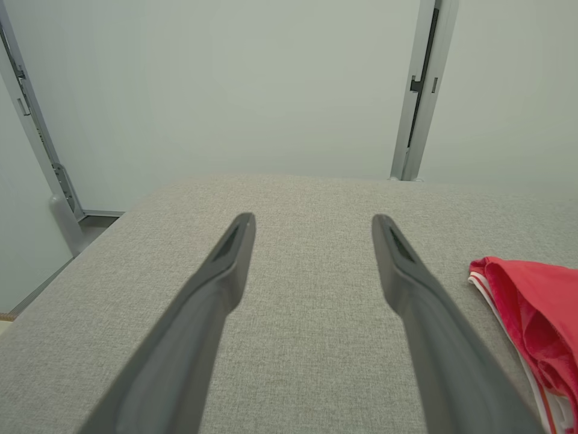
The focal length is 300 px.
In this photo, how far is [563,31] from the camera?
569mm

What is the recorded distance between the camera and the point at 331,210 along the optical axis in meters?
0.400

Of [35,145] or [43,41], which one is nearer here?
[35,145]

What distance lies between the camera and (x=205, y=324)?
0.224 feet

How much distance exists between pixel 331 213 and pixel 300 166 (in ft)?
1.483

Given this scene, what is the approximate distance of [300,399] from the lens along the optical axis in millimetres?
207

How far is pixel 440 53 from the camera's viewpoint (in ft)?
2.071

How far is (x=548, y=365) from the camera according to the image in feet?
0.639

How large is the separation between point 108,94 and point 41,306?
67.7 cm

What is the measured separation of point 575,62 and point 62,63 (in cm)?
125.0

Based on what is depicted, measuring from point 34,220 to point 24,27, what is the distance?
48.6cm

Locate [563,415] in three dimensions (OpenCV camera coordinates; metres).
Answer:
(0.190, 0.138, 0.187)

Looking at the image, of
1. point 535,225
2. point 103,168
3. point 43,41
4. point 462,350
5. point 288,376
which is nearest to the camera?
point 462,350

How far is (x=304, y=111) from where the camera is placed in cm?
73.8

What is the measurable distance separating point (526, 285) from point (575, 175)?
803mm

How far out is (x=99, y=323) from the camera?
0.871 feet

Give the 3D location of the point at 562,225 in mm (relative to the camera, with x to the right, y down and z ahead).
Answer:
(365, 11, 362)

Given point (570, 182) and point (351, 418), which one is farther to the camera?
point (570, 182)

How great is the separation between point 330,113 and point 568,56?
556mm

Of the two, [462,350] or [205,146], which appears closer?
[462,350]

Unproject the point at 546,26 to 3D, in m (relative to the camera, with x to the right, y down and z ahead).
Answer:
(0.562, -0.417, 0.570)

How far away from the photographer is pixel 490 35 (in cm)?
59.6

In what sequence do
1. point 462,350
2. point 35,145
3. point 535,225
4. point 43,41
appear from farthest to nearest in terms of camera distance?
point 43,41 > point 35,145 > point 535,225 > point 462,350
